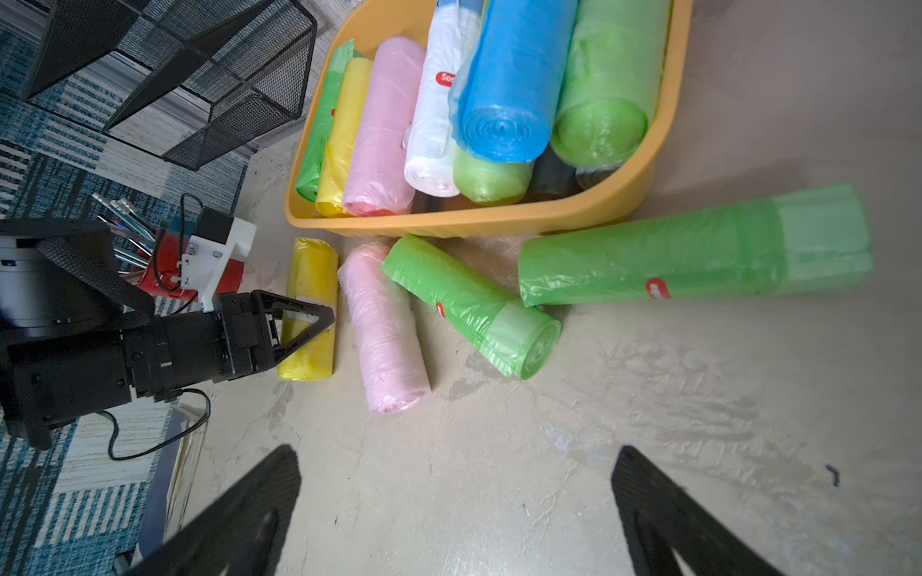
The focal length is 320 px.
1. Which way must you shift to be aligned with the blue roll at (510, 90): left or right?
right
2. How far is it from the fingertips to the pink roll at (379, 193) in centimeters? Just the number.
19.4
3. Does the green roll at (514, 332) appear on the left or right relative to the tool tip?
right
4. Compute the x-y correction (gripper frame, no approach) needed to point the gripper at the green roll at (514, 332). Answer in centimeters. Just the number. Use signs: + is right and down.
[3.5, 2.7]
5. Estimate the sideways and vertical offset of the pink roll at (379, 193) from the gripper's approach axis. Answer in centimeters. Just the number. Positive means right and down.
[-5.8, -3.8]
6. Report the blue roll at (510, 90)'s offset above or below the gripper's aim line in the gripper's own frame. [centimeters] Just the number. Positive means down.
-9.6
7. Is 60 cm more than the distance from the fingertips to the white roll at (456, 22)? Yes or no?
Yes.
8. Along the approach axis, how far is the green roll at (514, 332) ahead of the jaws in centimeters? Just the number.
10.6
